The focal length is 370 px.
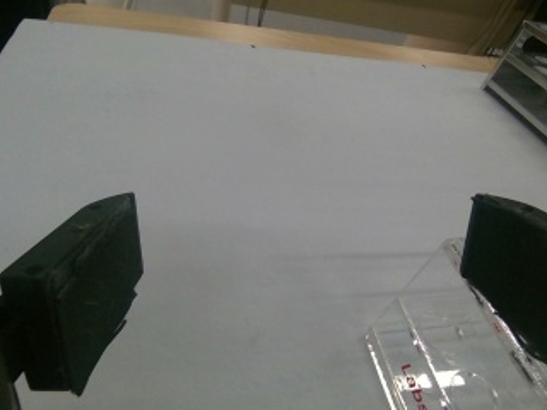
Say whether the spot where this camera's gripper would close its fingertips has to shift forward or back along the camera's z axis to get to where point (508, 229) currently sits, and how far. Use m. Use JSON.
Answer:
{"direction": "back", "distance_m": 0.025}

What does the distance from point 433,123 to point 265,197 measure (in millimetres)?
197

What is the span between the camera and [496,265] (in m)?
0.09

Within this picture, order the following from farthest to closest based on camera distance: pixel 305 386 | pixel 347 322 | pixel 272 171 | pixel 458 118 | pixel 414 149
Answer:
pixel 458 118
pixel 414 149
pixel 272 171
pixel 347 322
pixel 305 386

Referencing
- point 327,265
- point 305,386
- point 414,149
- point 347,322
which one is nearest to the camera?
point 305,386

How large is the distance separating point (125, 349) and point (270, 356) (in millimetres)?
60

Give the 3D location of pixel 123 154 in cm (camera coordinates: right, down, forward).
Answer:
(-9.1, -3.1, 22.2)

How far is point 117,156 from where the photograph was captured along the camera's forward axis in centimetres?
21.9

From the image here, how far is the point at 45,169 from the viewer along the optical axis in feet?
0.65

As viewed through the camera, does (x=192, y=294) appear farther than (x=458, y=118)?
No

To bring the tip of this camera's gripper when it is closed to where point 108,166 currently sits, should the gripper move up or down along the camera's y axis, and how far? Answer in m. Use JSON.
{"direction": "up", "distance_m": 0.024}

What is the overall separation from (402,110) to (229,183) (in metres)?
0.20

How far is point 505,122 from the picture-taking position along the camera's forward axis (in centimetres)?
37.0

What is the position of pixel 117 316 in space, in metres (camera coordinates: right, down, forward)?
(-0.034, 0.024, 0.078)

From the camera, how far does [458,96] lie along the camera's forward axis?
39.1cm

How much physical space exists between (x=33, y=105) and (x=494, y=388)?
302 millimetres

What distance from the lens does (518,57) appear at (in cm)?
37.6

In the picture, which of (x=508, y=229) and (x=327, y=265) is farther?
(x=327, y=265)

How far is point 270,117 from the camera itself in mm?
285

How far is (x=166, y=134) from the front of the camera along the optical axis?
24.4 centimetres

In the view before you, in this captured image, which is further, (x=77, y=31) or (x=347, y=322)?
(x=77, y=31)

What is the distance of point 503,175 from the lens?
0.30m

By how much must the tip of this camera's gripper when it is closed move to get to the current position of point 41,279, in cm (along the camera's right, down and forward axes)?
(-4.3, 1.0, -5.5)

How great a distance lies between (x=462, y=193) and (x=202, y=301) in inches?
8.06

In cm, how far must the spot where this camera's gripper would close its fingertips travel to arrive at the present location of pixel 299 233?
10.0

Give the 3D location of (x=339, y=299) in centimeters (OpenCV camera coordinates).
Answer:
(3.3, 4.7, 18.6)

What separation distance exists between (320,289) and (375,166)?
4.74 inches
